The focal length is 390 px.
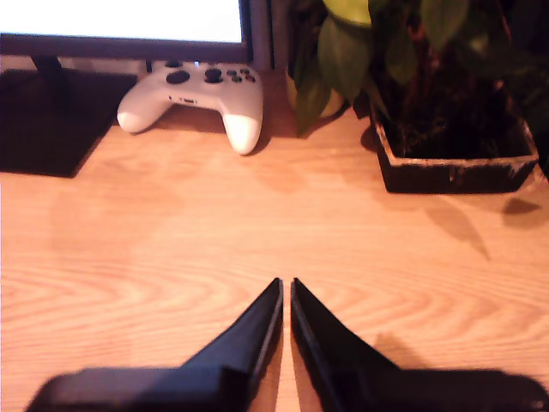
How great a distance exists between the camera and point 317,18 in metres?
0.353

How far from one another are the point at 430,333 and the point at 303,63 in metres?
0.262

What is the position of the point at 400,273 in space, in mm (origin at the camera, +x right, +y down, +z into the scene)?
(92, 51, 297)

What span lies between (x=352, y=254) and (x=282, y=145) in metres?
0.149

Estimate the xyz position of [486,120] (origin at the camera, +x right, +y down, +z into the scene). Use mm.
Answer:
(205, -85, 389)

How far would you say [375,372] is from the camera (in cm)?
5.7

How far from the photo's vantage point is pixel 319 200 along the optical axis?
1.150 ft

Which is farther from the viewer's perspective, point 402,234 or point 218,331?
point 402,234

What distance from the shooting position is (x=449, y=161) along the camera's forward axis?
316mm

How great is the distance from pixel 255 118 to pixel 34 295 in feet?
0.785

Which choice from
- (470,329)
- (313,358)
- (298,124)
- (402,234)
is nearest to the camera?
(313,358)

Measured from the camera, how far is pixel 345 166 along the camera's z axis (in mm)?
378

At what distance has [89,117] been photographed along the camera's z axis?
1.447 ft

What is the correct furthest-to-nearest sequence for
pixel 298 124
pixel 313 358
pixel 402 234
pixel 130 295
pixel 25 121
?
pixel 25 121
pixel 298 124
pixel 402 234
pixel 130 295
pixel 313 358

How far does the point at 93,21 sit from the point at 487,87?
344 millimetres

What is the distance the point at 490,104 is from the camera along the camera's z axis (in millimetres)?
385

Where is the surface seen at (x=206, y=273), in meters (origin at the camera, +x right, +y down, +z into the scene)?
(-0.057, 0.053, 0.306)

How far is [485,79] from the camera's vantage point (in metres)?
0.355

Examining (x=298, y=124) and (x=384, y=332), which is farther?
(x=298, y=124)

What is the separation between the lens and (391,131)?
373 mm

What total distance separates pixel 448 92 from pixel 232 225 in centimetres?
23.2

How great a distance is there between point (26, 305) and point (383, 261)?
27.3 centimetres

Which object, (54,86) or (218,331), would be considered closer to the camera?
(218,331)
